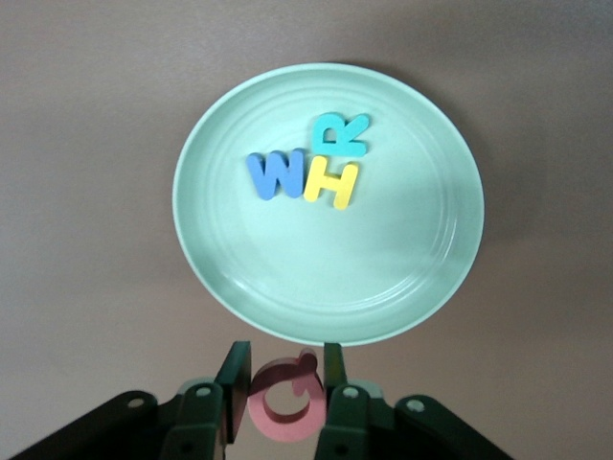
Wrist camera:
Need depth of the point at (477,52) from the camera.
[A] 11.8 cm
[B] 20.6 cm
B
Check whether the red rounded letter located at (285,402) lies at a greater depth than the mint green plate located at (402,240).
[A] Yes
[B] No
A
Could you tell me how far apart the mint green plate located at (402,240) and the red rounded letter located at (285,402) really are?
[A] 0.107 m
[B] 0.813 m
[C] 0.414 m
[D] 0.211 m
D
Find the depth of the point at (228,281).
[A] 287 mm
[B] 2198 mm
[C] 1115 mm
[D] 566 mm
A
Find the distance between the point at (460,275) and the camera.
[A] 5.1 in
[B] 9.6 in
B
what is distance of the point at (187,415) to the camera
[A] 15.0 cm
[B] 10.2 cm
B
